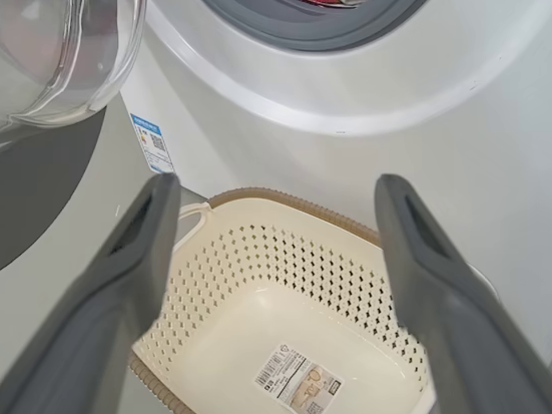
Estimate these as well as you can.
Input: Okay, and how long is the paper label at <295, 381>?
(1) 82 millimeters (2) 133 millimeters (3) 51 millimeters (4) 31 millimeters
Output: (1)
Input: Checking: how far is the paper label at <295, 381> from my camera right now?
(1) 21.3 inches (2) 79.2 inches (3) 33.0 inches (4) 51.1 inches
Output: (1)
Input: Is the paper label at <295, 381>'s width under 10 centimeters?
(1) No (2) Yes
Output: (2)
